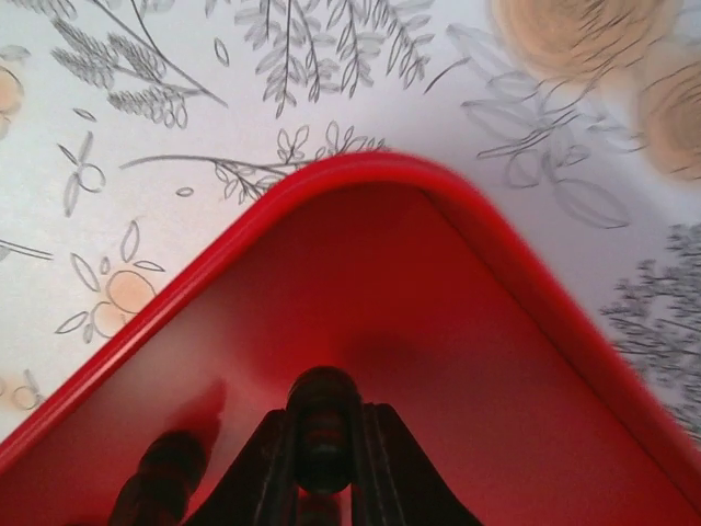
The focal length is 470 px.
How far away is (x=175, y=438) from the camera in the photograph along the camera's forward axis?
120mm

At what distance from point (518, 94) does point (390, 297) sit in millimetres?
56

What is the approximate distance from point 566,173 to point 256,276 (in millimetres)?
79

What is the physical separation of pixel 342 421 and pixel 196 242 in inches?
2.33

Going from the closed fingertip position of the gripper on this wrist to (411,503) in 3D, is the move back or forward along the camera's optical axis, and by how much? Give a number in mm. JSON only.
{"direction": "back", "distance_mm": 37}

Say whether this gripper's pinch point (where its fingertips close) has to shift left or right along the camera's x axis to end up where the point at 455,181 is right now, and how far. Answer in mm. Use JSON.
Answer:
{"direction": "right", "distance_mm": 29}

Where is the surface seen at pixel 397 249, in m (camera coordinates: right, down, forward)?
(0.011, -0.003, 0.115)

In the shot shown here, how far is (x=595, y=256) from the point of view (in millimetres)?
120

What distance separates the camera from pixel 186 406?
0.120 meters

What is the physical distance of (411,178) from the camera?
0.368 feet

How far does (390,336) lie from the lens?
0.390 ft

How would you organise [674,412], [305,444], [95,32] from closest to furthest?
[305,444] < [95,32] < [674,412]

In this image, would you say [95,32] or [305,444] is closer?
[305,444]

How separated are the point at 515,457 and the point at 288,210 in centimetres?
8.7

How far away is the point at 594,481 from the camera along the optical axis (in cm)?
12.7

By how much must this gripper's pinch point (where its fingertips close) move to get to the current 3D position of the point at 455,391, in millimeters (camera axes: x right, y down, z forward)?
(31, -2, 27)

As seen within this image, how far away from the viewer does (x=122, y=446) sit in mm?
122

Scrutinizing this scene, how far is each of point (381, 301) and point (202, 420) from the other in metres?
0.057

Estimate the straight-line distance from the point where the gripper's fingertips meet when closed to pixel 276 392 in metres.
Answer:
0.030

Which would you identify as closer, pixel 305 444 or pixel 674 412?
pixel 305 444

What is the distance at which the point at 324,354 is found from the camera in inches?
4.70

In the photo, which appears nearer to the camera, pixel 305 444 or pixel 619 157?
pixel 305 444

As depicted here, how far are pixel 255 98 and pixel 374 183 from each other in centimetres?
3.5

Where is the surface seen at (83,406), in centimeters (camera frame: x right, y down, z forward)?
(-7.1, 3.8, 12.0)

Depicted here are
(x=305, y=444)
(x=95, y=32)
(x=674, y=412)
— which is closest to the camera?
(x=305, y=444)

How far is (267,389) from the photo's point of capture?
4.73 inches

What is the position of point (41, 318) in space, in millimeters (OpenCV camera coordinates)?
(-81, 14, 118)
